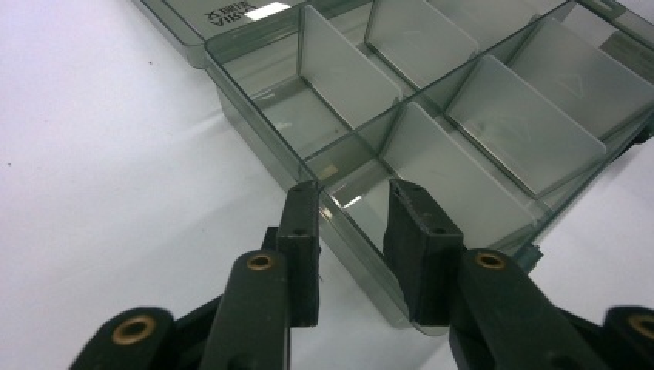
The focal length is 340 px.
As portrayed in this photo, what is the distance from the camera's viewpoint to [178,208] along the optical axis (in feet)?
0.459

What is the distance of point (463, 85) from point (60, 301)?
18.6 cm

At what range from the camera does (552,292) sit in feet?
0.467

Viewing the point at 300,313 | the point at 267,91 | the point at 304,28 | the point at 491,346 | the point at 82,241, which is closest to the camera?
the point at 491,346

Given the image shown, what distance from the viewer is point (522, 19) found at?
167 millimetres

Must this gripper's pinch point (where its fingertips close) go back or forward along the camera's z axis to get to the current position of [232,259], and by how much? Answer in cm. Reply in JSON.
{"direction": "forward", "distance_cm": 1.9}

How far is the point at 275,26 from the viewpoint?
14.1 centimetres

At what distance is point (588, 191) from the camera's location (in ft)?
0.554

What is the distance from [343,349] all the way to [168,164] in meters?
0.107

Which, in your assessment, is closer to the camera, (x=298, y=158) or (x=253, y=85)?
(x=298, y=158)

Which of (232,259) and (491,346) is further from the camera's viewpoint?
(232,259)

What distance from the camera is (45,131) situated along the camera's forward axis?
0.149m

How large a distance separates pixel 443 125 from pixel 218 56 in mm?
113

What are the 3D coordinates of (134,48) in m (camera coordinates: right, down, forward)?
(-0.102, -0.073, 0.177)

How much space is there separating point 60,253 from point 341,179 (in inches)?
4.52

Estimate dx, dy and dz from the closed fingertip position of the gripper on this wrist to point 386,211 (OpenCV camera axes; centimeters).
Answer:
(1.7, 0.4, 3.6)

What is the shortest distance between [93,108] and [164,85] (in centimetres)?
3.4

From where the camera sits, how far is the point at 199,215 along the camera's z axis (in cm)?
14.0

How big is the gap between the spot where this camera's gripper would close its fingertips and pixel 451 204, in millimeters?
40

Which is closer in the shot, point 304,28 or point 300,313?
point 300,313

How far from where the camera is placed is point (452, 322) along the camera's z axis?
0.234 ft

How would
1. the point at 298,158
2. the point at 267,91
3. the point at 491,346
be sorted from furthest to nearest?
the point at 267,91 > the point at 298,158 > the point at 491,346

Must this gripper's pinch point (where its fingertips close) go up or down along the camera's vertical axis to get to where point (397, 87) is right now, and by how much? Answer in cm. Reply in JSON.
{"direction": "up", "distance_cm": 4.5}

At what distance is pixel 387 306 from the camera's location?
4.93 inches

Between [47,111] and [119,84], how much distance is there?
3.3 cm

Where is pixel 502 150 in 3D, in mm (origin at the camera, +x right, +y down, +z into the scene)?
(83, -17, 159)

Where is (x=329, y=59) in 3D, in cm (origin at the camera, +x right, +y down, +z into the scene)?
(0.1, -5.7, 15.2)
